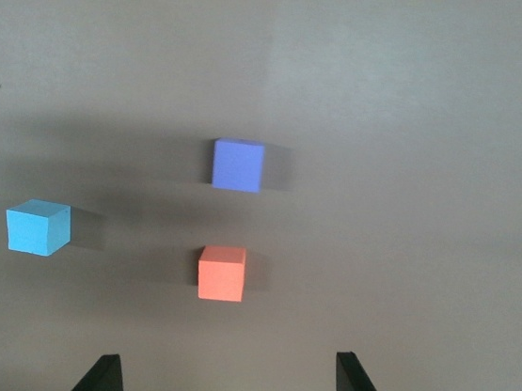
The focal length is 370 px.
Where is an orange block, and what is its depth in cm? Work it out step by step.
Pixel: (220, 263)
Endpoints: (219, 300), (223, 246)
Apparent size = sqrt((223 - 219)^2 + (300 - 246)^2) = 54 px
Actual size ≈ 8.0 cm
Distance = focal length * actual size / apparent size = 370 * 8.0 / 54 = 54.8 cm
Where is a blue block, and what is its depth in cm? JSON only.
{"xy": [39, 225], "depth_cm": 50.3}
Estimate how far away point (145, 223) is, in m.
0.561
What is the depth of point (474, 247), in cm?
54.0
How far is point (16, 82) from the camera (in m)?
0.504
